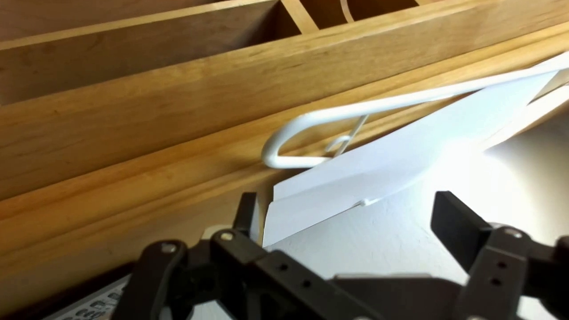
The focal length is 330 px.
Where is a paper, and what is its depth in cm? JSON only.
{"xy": [372, 171], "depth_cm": 25.5}
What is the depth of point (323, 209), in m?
0.333
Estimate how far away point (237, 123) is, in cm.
20.7
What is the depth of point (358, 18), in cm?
40.4
